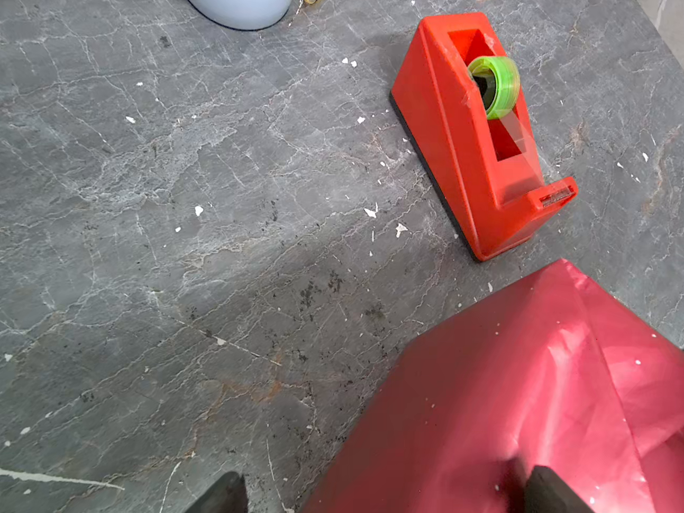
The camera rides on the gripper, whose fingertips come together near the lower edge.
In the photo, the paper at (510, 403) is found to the right of the gripper.
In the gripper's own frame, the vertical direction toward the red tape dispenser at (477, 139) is up.
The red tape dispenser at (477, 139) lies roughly 21 centimetres from the fingertips.
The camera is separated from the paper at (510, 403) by 10 centimetres.
